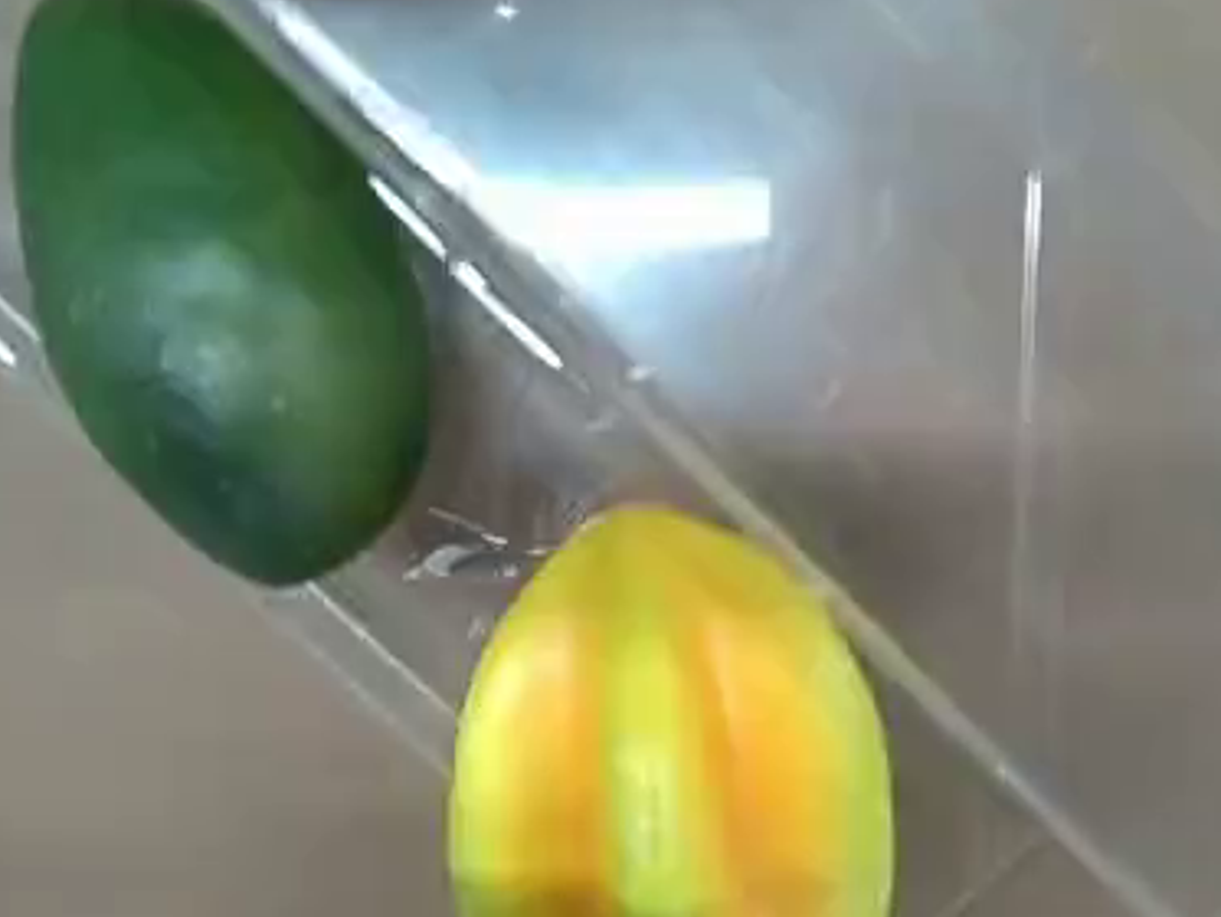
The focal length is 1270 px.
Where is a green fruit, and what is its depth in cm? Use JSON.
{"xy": [227, 299], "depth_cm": 17.8}
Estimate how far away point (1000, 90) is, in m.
0.253
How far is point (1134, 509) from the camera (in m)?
0.270
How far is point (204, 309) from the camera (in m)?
0.178
